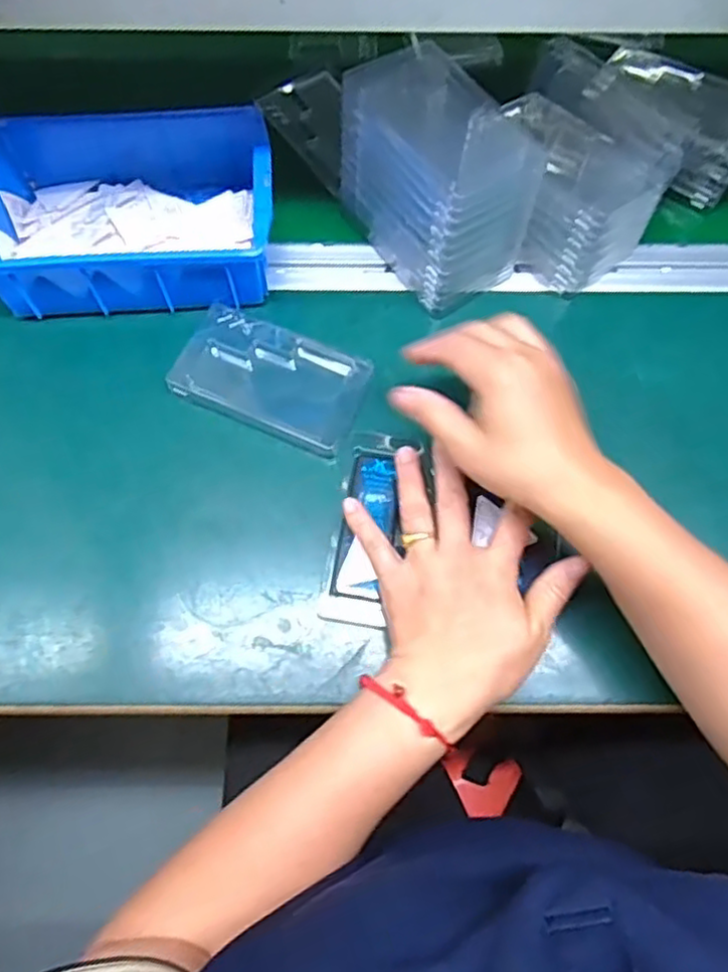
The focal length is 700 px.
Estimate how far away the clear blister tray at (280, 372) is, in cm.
49.0
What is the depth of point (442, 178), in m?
0.45
